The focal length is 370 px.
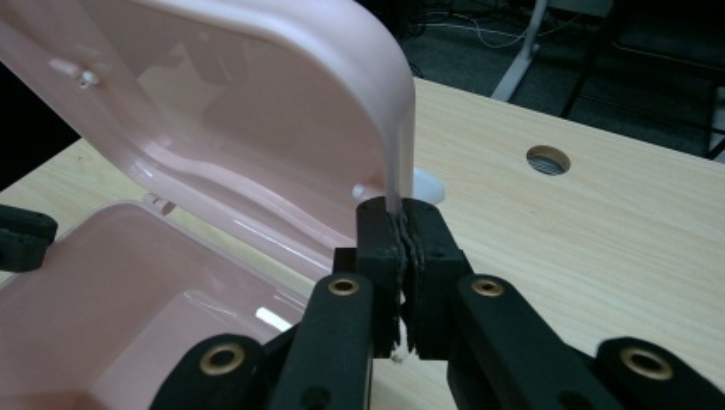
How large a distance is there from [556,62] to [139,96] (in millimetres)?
1862

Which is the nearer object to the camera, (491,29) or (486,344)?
(486,344)

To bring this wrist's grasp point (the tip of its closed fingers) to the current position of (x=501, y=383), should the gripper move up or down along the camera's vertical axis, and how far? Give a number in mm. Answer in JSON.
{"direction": "down", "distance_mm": 19}

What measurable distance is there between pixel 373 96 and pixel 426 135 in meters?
0.403

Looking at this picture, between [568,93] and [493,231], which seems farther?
[568,93]

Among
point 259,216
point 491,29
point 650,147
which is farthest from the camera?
point 491,29

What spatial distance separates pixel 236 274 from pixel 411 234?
7.04 inches

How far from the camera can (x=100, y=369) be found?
29.7cm

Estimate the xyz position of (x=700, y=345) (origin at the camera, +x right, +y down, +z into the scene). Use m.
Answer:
(0.275, 0.115, 0.301)

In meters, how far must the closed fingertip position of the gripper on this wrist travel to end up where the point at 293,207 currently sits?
0.110

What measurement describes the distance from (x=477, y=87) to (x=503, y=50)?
34.0 cm

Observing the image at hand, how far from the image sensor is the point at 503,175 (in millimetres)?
423

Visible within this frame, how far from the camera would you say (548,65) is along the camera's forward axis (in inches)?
64.91

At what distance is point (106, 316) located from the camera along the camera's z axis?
284 mm

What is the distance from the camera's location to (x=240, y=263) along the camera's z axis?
0.721ft

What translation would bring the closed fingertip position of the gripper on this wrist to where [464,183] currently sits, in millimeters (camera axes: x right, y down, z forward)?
(106, -30, 304)

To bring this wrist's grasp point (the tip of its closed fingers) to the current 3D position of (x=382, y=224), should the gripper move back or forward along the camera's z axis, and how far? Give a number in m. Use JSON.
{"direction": "back", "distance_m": 0.019}

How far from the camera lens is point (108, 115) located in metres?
0.211

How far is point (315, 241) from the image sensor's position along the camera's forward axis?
0.209m

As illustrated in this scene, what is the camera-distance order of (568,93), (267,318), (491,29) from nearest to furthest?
(267,318)
(568,93)
(491,29)

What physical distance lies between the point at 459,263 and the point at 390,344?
0.88 inches

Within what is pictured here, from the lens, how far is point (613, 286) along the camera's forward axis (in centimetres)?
33.5

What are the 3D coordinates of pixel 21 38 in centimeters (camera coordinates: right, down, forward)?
(-15.9, -7.7, 17.3)

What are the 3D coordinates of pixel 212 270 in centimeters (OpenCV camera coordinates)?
(-11.1, 4.9, 27.5)

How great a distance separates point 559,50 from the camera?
1720mm

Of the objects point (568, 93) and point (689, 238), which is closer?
point (689, 238)

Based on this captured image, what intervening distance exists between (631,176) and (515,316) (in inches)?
17.81
